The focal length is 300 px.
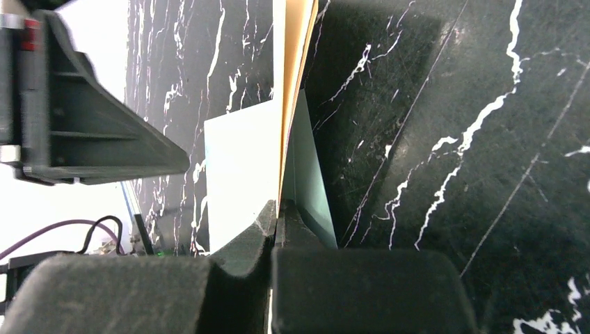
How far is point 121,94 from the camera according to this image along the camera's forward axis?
537 millimetres

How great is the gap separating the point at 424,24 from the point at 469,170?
0.048 m

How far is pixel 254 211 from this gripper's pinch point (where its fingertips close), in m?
0.038

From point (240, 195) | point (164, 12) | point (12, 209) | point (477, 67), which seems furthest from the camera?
point (12, 209)

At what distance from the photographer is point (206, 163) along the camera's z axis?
0.236 meters

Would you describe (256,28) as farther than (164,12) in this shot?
No

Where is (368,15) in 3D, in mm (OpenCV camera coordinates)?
(27, -57, 111)

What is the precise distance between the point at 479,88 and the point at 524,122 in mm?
15

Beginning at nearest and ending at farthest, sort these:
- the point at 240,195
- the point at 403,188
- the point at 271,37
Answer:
the point at 403,188
the point at 271,37
the point at 240,195

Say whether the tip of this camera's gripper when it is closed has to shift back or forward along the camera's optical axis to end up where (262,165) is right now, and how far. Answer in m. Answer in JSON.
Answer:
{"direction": "forward", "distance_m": 0.022}

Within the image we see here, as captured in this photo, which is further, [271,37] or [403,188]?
[271,37]

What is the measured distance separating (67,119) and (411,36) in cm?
19.8

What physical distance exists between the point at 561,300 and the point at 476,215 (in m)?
0.026

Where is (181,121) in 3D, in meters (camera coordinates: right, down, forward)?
(-0.108, -0.046, 0.284)

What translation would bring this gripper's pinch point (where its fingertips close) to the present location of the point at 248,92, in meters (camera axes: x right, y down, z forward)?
(-0.021, -0.065, 0.034)

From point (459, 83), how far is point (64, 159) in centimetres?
21.1

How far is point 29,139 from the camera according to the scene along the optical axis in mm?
168

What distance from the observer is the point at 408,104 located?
0.331 ft

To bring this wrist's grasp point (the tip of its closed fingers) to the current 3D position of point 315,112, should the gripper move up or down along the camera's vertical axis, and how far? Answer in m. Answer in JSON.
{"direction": "up", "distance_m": 0.044}

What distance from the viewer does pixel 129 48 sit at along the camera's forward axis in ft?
1.517

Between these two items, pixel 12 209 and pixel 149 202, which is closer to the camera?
pixel 149 202

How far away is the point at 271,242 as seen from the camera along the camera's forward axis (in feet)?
0.300

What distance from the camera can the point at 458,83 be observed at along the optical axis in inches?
3.45

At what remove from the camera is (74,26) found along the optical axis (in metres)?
0.471

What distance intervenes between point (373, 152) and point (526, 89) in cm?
4.9

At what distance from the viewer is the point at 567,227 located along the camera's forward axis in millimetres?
70

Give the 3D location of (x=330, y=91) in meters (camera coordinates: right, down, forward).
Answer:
(0.015, -0.034, 0.129)
